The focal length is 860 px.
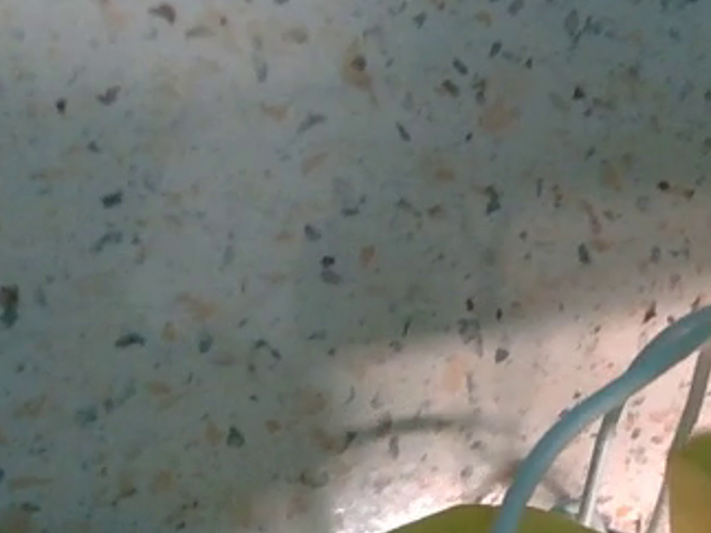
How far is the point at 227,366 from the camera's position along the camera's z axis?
0.105m

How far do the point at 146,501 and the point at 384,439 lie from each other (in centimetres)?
2.9

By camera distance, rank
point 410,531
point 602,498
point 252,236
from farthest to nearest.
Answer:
point 602,498 > point 252,236 > point 410,531

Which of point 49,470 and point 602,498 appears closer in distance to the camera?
point 49,470

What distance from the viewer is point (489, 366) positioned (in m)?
0.117

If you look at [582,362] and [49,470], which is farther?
[582,362]

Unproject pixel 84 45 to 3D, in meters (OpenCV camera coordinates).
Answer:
(-0.029, -0.024, 0.096)

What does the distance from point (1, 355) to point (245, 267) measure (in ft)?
0.089

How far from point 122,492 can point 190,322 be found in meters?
0.020

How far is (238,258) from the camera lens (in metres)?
0.104

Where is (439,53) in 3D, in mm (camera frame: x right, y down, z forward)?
(11, -27, 110)

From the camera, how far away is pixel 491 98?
0.370ft

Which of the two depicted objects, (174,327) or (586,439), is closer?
(174,327)

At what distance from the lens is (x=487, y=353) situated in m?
0.117

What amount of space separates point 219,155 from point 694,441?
61 mm

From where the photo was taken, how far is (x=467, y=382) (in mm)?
116

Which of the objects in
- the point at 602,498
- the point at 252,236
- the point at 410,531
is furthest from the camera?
the point at 602,498

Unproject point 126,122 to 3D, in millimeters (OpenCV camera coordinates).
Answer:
(-25, -16, 98)

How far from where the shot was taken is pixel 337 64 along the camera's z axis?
10.5cm

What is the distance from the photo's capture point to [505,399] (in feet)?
0.388

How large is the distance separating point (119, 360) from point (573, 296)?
61mm

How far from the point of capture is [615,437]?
0.412 ft
